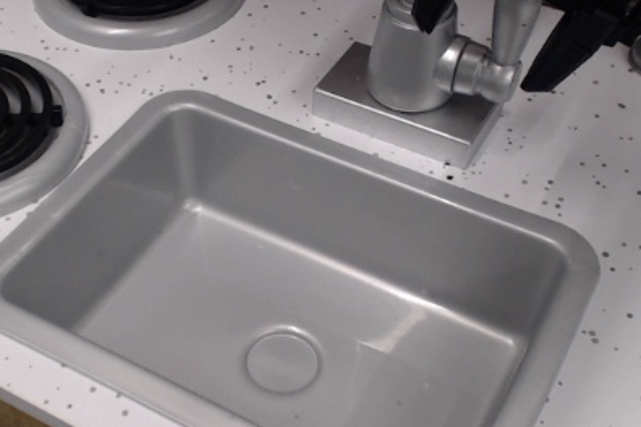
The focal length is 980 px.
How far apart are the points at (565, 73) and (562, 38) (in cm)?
1.6
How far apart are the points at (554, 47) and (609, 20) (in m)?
0.03
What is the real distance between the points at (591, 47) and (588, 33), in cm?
0.7
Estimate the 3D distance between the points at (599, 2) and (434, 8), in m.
0.07
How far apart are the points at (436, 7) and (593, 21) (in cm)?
6.5
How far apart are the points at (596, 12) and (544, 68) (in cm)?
3.5
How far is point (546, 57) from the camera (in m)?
0.42
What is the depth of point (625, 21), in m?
0.40
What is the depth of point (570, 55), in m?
0.41
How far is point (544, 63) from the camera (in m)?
0.41
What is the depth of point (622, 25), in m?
0.40
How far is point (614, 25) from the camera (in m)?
0.39
